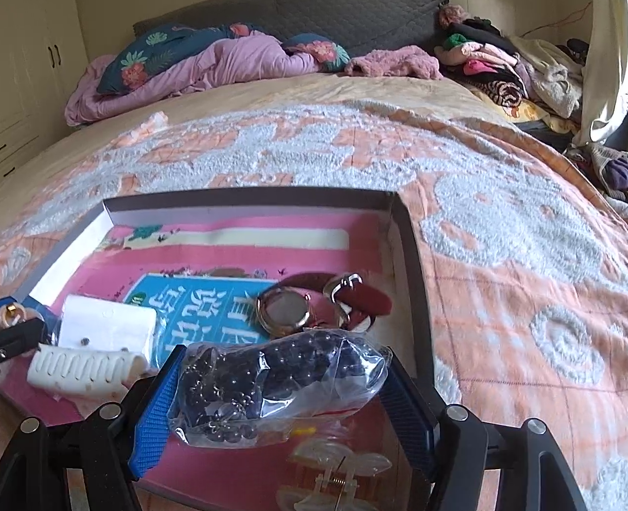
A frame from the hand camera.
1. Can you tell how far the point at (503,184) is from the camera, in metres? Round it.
0.33 metres
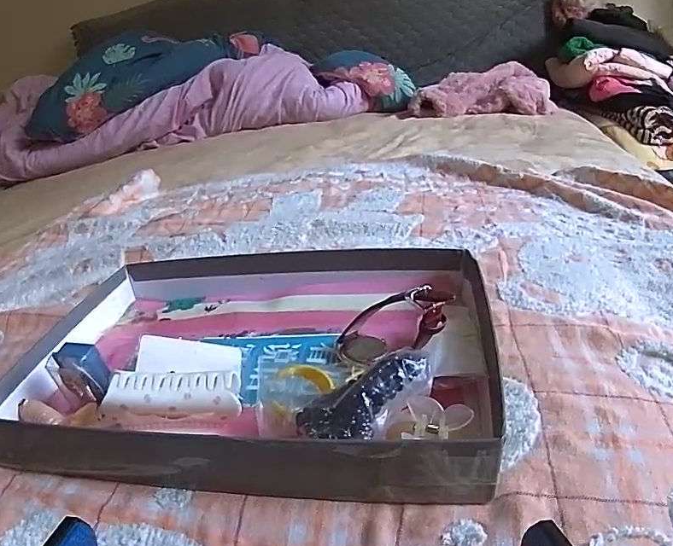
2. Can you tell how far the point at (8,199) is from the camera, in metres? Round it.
1.30 metres
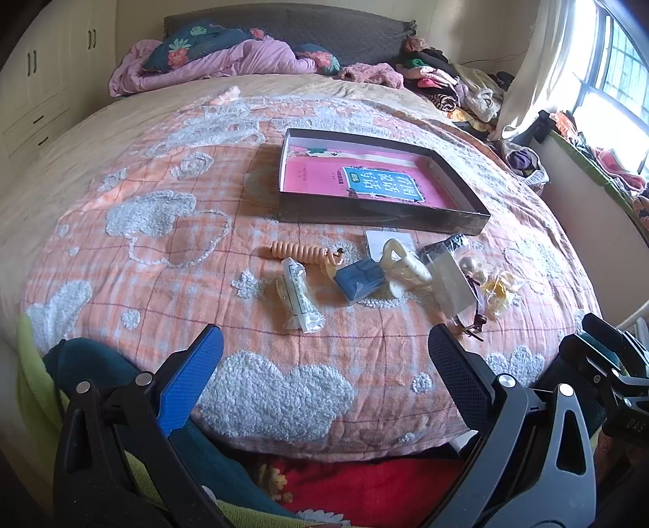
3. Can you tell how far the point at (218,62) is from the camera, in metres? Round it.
1.03 metres
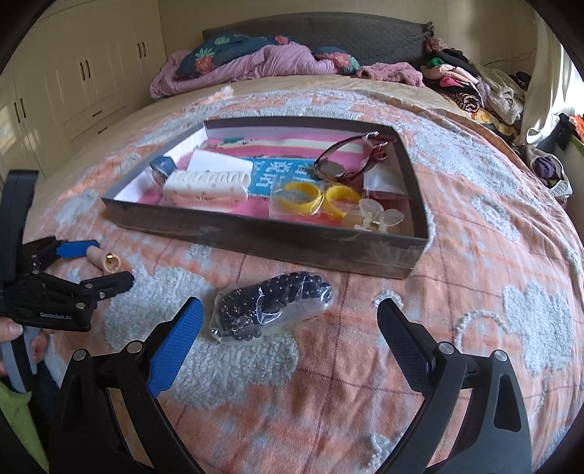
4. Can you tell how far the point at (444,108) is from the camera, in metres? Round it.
0.57 metres
